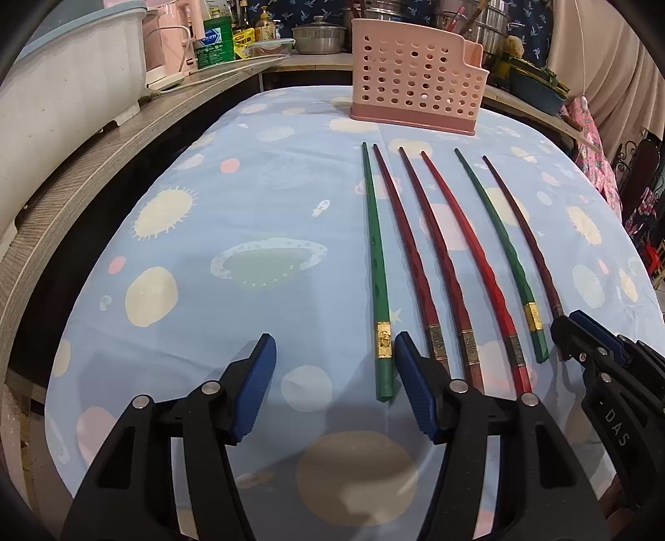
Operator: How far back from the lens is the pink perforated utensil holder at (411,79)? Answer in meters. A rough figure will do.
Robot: 0.24 m
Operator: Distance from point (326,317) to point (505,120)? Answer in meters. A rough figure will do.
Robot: 0.56 m
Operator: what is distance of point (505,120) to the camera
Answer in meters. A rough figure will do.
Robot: 0.38 m
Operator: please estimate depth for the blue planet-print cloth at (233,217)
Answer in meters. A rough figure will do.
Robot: 0.18 m
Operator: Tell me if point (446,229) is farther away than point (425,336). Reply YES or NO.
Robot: YES
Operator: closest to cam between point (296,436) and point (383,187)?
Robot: point (296,436)
